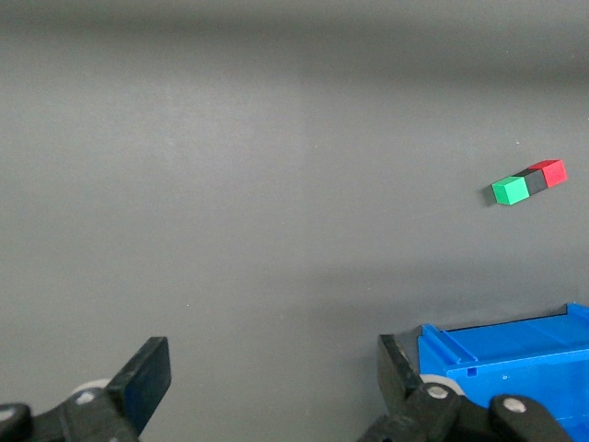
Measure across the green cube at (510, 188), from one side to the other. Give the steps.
True size ≈ 4.3 cm
Edge pixels: (506, 178), (515, 202)
Size in the image = √((515 − 506)² + (202 − 178)²) = 26 px
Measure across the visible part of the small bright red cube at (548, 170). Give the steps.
True size ≈ 4.4 cm
Edge pixels: (544, 161), (555, 185)
Size in the image = √((555 − 544)² + (185 − 161)²) = 26 px
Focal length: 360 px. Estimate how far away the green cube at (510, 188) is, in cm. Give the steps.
Distance = focal length × true size / size in the image = 360 × 4.3 / 26 = 59.5 cm
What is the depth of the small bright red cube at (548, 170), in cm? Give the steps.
Distance = focal length × true size / size in the image = 360 × 4.4 / 26 = 60.9 cm
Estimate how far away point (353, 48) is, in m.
0.573
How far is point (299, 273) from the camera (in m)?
0.605
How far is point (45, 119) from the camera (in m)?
0.554
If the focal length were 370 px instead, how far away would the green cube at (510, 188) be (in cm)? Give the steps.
Distance = focal length × true size / size in the image = 370 × 4.3 / 26 = 61.2 cm
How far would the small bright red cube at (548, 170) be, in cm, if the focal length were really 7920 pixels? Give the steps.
Distance = focal length × true size / size in the image = 7920 × 4.4 / 26 = 1340.3 cm
